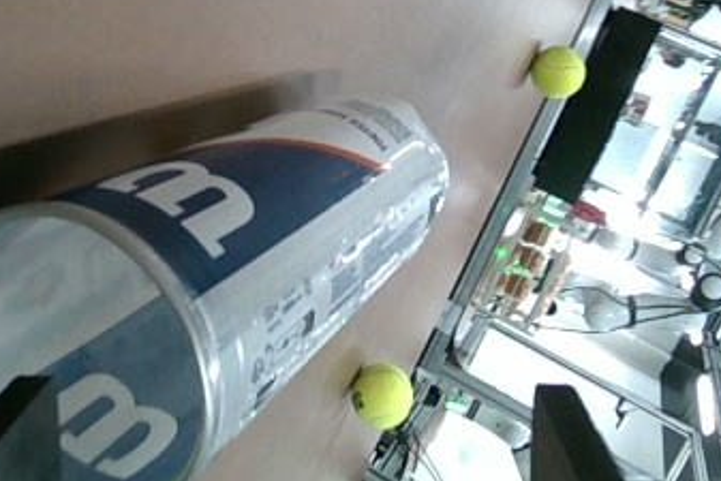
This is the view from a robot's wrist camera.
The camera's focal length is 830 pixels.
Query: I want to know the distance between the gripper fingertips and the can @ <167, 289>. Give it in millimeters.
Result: I estimate 38 mm.
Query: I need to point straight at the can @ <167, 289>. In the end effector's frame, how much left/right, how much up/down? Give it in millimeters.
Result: It's 26 mm left and 27 mm up in the gripper's frame.
